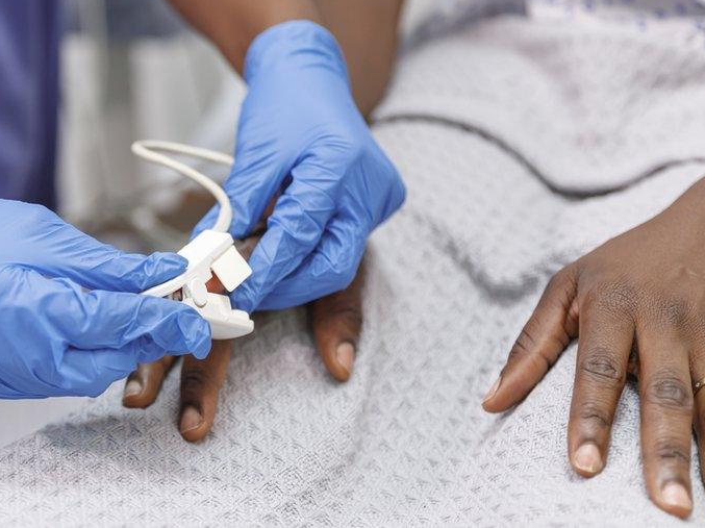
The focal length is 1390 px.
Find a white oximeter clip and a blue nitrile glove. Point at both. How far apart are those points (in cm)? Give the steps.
White oximeter clip: pixel (198, 277), depth ≈ 68.8 cm
Blue nitrile glove: pixel (20, 296), depth ≈ 64.4 cm
Difference in the image plane ≈ 8.2 cm
Depth difference = 68.8 - 64.4 = 4.4 cm
Total distance = sqrt(difference in the image plane^2 + depth difference^2) = sqrt(8.2^2 + 4.4^2) = 9.3 cm
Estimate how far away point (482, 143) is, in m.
0.889
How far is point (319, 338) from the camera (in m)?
0.754
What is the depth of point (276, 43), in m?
0.840
